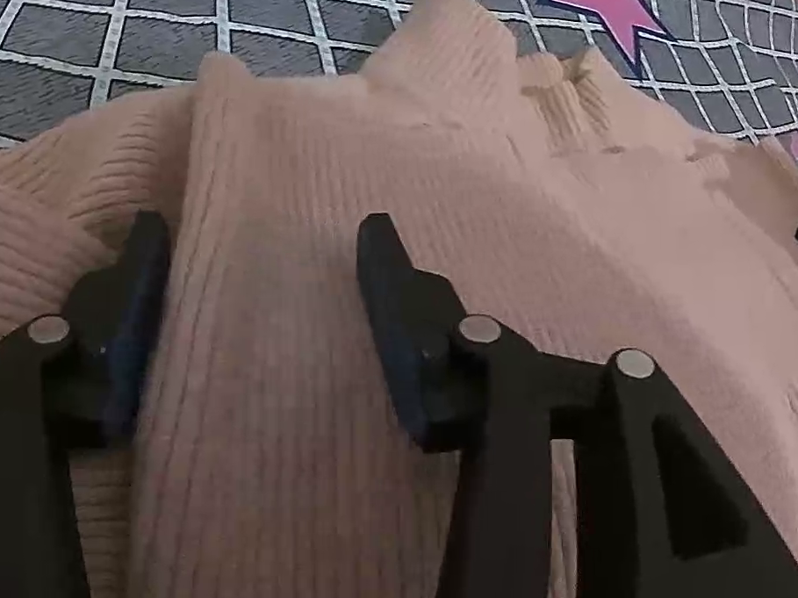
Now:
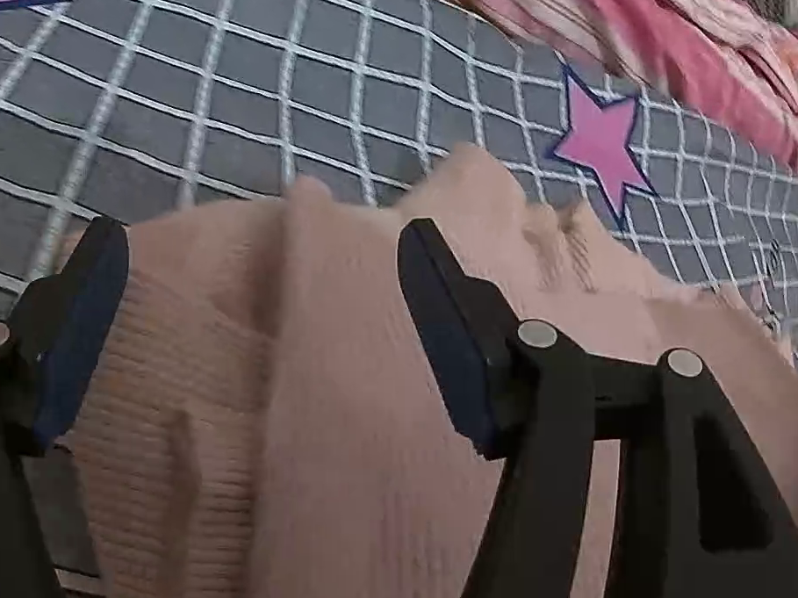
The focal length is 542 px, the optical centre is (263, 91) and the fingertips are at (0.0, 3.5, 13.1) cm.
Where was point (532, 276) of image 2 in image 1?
[540, 140]
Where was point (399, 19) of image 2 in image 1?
out of view
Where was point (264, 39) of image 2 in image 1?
out of view
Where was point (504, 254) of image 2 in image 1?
[502, 118]
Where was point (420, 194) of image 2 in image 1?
[388, 57]
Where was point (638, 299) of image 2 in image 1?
[669, 156]
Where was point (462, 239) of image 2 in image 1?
[447, 104]
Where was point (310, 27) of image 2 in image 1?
out of view
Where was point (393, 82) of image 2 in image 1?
out of view
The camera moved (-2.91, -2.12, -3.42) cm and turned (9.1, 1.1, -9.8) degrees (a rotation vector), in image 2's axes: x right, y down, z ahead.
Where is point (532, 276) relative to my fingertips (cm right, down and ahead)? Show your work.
Same point in image 1: (540, 140)
Lens distortion: too large to triangulate
Depth ≈ 21.3 cm
Right of the camera ≈ 12.2 cm
Down from the camera ≈ 8.4 cm
From the fingertips = (right, down, depth) - fingertips = (12.2, 8.4, 21.3) - (0.0, 3.5, 13.1) = (12.2, 4.9, 8.2) cm
Is that point where the fingertips would close? no
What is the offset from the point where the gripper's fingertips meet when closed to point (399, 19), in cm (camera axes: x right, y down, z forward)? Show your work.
Same point in image 1: out of view, so can't triangulate
Depth ≈ 32.9 cm
Right of the camera ≈ 8.5 cm
Down from the camera ≈ -4.5 cm
From the fingertips = (right, down, depth) - fingertips = (8.5, -4.5, 32.9) - (0.0, 3.5, 13.1) = (8.5, -8.0, 19.8) cm
Is that point where the fingertips would close? no
